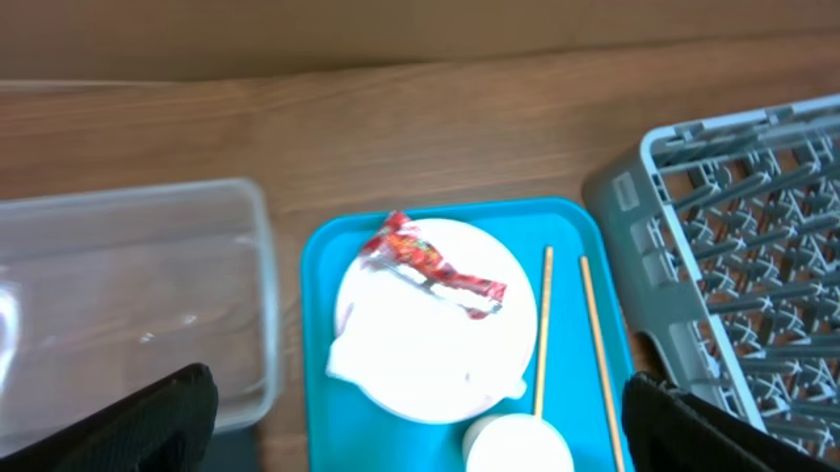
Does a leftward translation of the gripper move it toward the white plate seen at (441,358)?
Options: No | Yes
No
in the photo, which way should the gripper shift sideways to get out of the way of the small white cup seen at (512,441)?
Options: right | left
left
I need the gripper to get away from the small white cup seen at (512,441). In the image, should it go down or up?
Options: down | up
up
